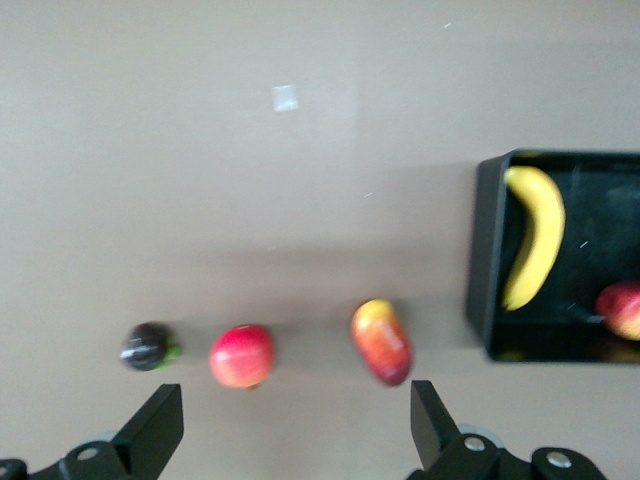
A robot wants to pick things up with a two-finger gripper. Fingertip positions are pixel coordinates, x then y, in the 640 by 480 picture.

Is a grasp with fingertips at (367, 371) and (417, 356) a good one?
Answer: Yes

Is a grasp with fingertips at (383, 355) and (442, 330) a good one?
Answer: No

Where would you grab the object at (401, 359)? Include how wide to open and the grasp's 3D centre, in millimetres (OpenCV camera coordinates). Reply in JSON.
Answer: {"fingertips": [[354, 352], [411, 328]], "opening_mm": 83, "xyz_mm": [80, 129, 520]}

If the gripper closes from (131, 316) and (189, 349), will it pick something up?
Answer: No

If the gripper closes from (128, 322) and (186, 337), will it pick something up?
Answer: No

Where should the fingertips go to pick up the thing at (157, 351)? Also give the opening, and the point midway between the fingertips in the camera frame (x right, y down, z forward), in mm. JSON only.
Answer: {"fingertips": [[143, 372], [154, 318]], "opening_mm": 85, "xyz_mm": [-237, 138, 524]}

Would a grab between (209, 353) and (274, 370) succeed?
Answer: Yes

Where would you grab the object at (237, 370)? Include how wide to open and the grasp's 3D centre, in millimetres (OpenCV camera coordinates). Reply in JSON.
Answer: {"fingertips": [[211, 344], [275, 368]], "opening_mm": 90, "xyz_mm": [-105, 148, 511]}

